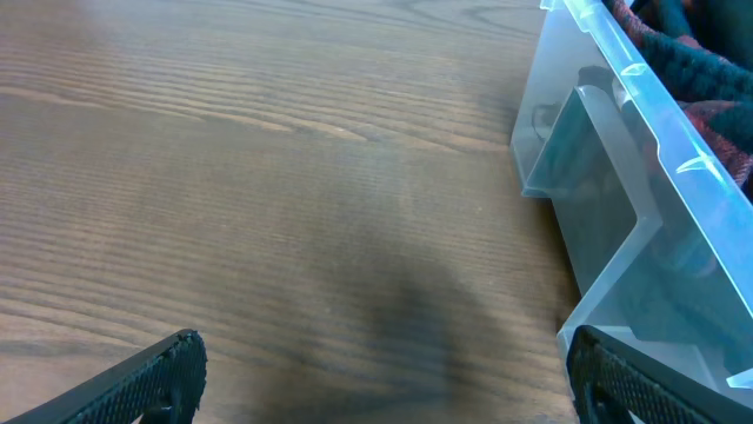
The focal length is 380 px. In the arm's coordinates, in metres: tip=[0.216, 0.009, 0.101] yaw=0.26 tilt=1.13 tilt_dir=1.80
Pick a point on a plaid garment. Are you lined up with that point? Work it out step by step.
Plaid garment: pixel (704, 30)
Spot straight below the gripper: below the picture
Gap right in the picture ≈ 0.143 m
Gap up in the picture ≈ 0.137 m
Picture right, in the arm's axes = (cos(yaw), sin(yaw)) = (cos(0.26), sin(0.26)) = (0.966, 0.257)
Picture up, in the arm's axes = (-sin(yaw), cos(yaw)) = (-0.257, 0.966)
Move = gap right × picture right + gap up × picture up = 0.143 × (0.966, 0.257) + 0.137 × (-0.257, 0.966) = (0.103, 0.169) m
Target = tip + move = (0.216, 0.009) + (0.103, 0.169) = (0.319, 0.178) m
Length of the move = √(0.103² + 0.169²) = 0.198 m
Lined up (within 0.02 m)? 0.198 ≥ 0.02, so no
